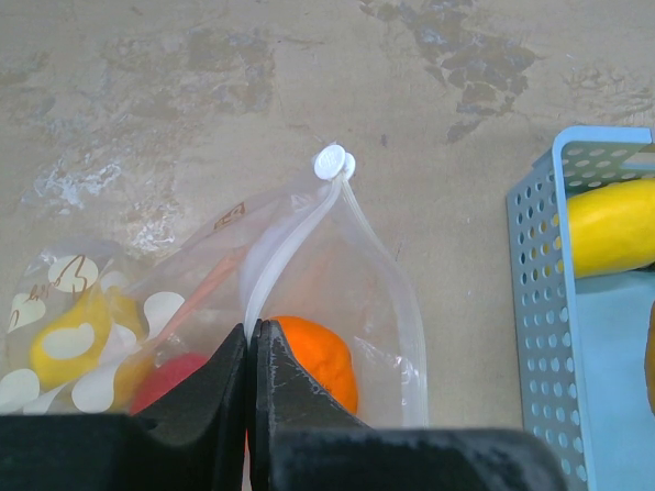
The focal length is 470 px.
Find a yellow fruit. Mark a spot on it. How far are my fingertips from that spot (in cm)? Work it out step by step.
Where the fingertips would meet: at (258, 327), depth ≈ 14.8 cm
Yellow fruit: at (631, 218), depth ≈ 31.3 cm
Ahead = object depth − fingertip depth = 31.3 − 14.8 = 16.5 cm
Right of the fingertips ≈ 24.0 cm
Down from the fingertips ≈ -4.6 cm
Distance = √(ahead² + right² + down²) = √(16.5² + 24.0² + (-4.6)²) = 29.5 cm
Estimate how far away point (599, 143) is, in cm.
29.6
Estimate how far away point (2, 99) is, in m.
0.382
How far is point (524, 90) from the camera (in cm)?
39.6
